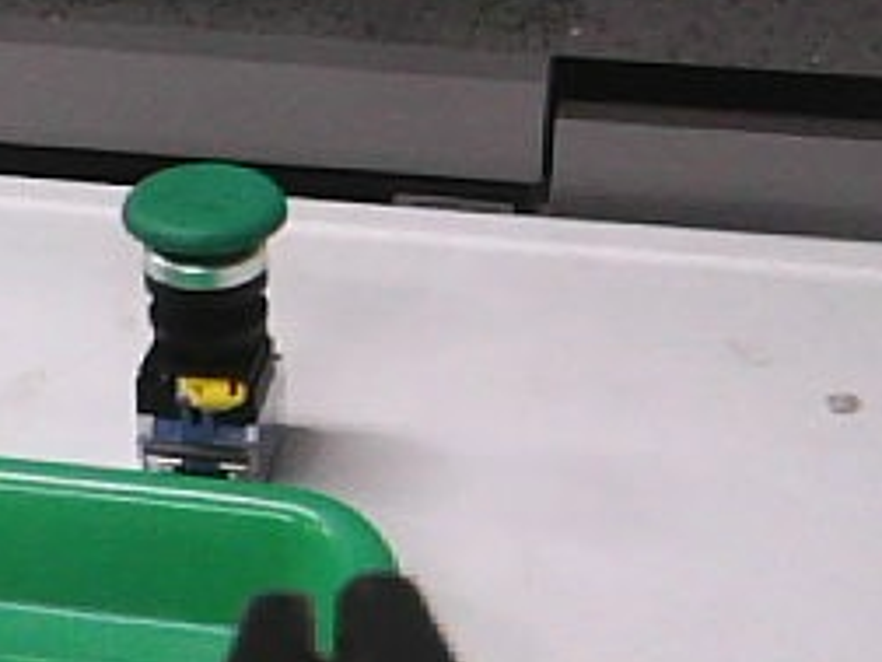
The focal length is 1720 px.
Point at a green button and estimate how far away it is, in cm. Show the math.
Pixel: (197, 215)
Edges: (124, 211), (285, 211)
Apparent size = 285 − 124 = 161 px
Actual size ≈ 3.7 cm
Depth = focal length × actual size / apparent size = 1720 × 3.7 / 161 = 39.5 cm
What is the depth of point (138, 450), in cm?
41.8
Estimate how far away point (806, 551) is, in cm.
40.6
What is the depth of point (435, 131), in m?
0.556
